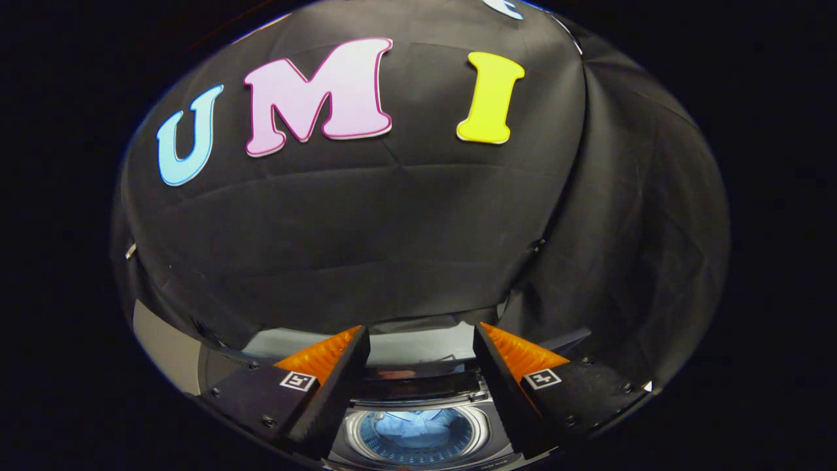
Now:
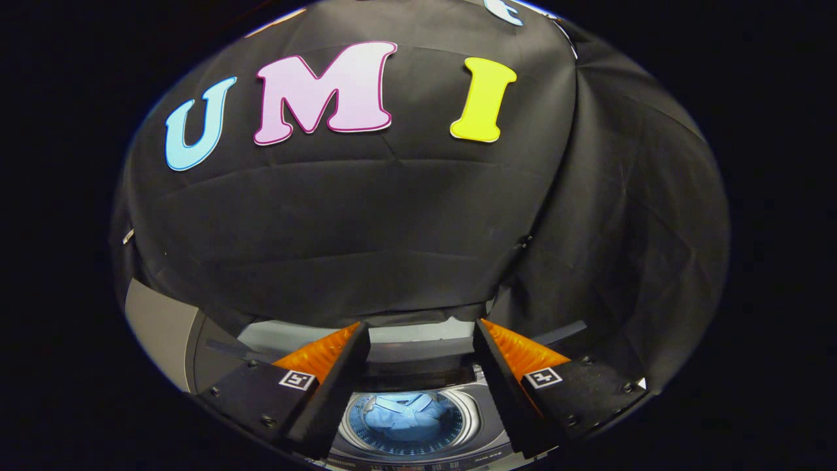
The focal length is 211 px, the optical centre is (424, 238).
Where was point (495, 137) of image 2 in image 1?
[505, 138]
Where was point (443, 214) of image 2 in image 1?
[452, 221]
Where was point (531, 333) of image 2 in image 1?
[541, 338]
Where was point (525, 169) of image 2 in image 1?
[536, 170]
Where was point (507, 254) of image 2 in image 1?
[519, 259]
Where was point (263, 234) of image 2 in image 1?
[265, 247]
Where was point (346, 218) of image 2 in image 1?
[350, 229]
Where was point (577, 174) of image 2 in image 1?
[590, 176]
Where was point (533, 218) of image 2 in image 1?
[545, 221]
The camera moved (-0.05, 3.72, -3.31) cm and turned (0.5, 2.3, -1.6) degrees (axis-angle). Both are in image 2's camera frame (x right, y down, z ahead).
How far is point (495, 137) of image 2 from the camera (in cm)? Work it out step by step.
In image 1: (505, 138)
Lens distortion: too large to triangulate
Depth ≈ 51.7 cm
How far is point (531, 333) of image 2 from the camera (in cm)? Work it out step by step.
In image 1: (541, 338)
Lens distortion: too large to triangulate
Depth ≈ 82.0 cm
